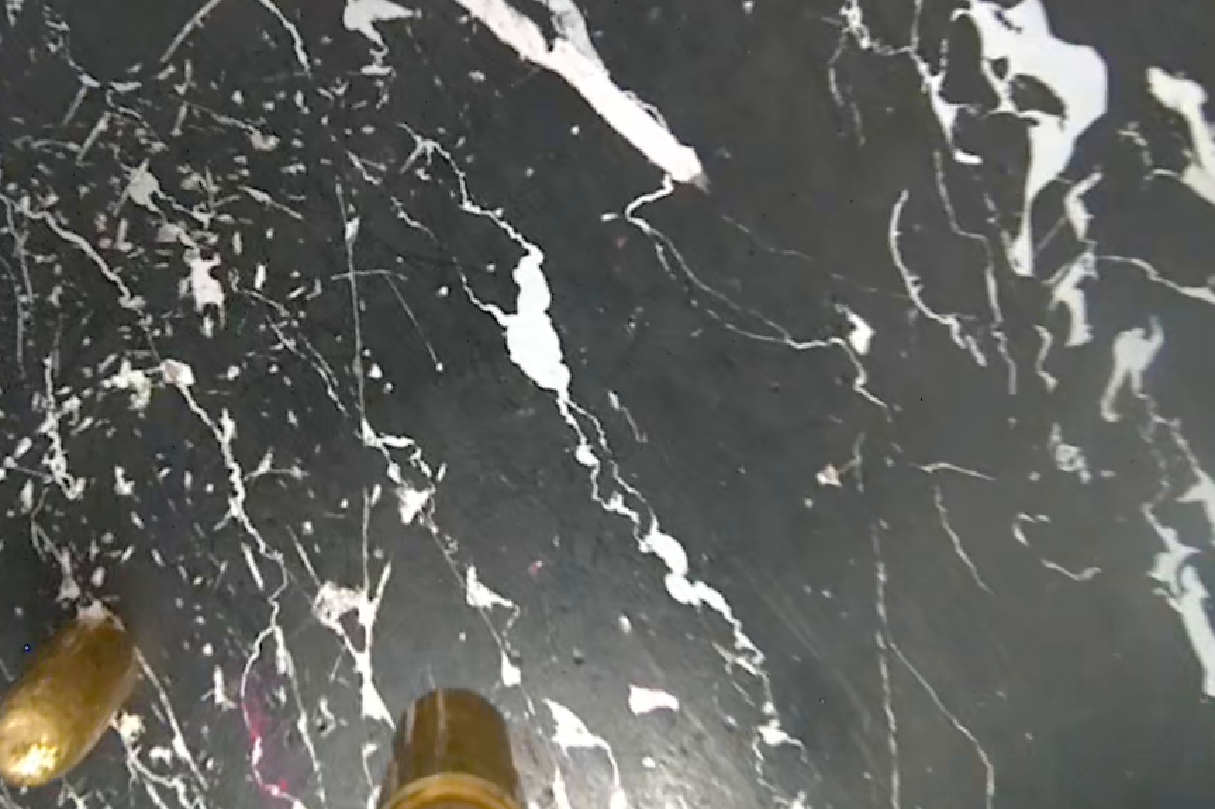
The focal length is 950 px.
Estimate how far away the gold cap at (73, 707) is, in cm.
15.7
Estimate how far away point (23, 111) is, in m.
0.187
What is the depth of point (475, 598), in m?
0.199
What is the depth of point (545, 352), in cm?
19.9
